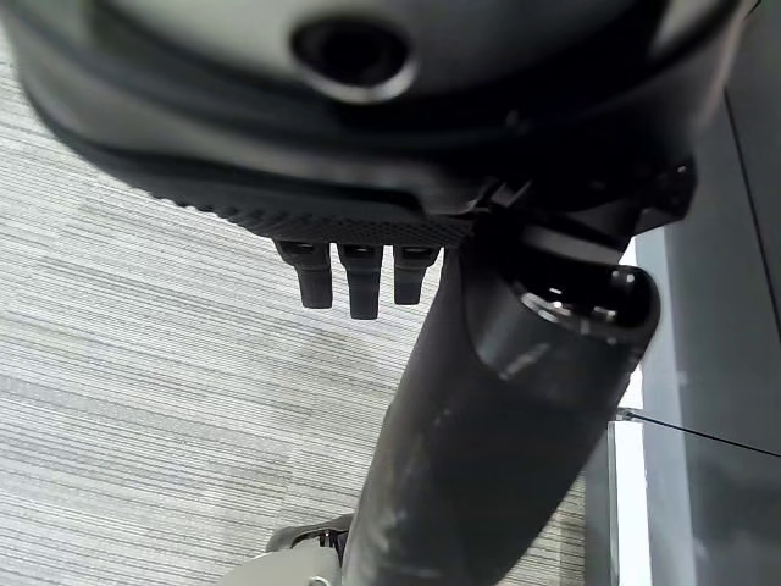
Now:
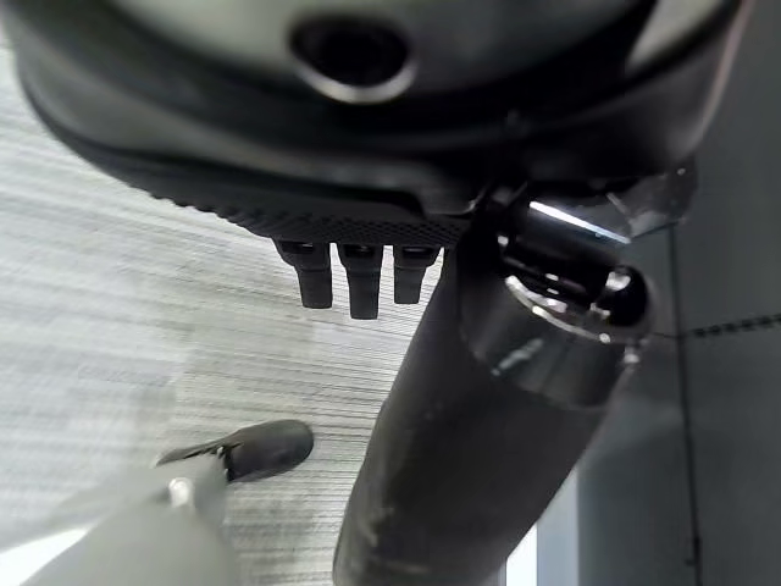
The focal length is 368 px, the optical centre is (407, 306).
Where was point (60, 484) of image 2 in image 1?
[177, 545]
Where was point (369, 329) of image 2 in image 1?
hidden
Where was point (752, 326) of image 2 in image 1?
out of view
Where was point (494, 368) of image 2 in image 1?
on the gripper
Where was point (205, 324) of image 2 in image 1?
[319, 401]
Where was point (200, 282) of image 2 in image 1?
[319, 362]
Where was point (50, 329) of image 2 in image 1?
[195, 395]
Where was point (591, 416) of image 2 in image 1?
on the gripper
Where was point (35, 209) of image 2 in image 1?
[201, 291]
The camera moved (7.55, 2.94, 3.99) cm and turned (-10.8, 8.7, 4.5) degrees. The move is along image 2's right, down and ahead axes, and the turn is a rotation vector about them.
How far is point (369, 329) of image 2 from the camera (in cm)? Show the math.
Same point in image 1: hidden, so can't triangulate
Depth ~ 62.9 cm
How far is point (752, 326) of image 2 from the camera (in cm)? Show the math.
Same point in image 1: out of view, so can't triangulate
Depth ~ 55.4 cm
